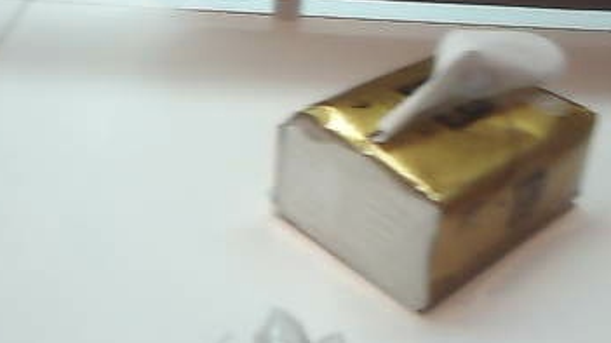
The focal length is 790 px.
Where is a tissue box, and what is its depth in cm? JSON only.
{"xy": [420, 209], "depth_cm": 32.6}
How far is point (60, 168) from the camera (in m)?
0.421
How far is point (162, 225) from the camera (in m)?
0.384
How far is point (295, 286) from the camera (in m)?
0.353
